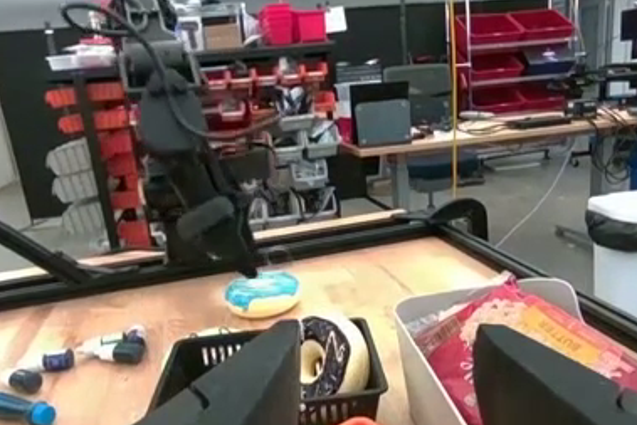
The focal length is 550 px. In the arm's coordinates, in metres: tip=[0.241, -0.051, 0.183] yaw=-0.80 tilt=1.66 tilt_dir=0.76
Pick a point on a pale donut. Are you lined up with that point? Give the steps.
Pale donut: pixel (333, 355)
Where the gripper would land if lowered vertically: below the picture
Offset right in the picture: about -0.022 m
Offset up in the picture: about 0.231 m
Picture right, in the arm's axes = (cos(yaw), sin(yaw)) = (cos(-0.80), sin(-0.80)) = (0.697, -0.717)
Picture up, in the arm's axes = (-sin(yaw), cos(yaw)) = (0.717, 0.697)
Move = offset right * picture right + offset up * picture up = -0.022 * (0.697, -0.717) + 0.231 * (0.717, 0.697) = (0.150, 0.177) m
Target = tip + move = (0.241, -0.051) + (0.150, 0.177) = (0.391, 0.126) m
Distance to move = sqrt(0.150^2 + 0.177^2) = 0.232 m
Lined up (within 0.02 m)? 0.232 >= 0.02, so no
